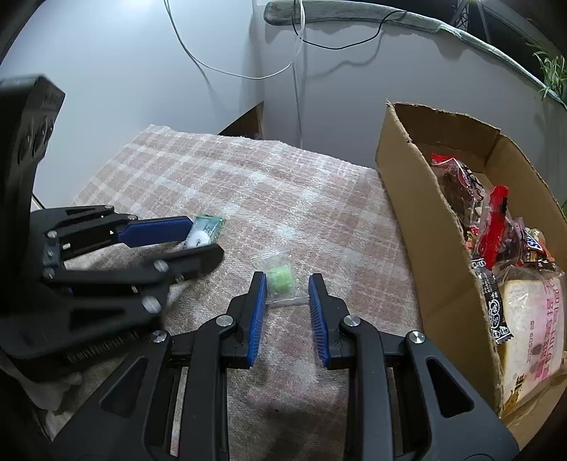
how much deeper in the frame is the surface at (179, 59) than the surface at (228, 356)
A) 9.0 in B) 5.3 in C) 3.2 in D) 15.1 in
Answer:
A
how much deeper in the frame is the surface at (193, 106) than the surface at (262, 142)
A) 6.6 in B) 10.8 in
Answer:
A
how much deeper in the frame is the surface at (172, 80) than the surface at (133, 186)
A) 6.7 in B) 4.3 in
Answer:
B
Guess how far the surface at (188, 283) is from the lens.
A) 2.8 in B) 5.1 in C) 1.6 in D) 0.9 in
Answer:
B
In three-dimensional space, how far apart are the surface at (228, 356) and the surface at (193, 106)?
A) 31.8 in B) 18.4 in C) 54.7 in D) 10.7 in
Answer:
B
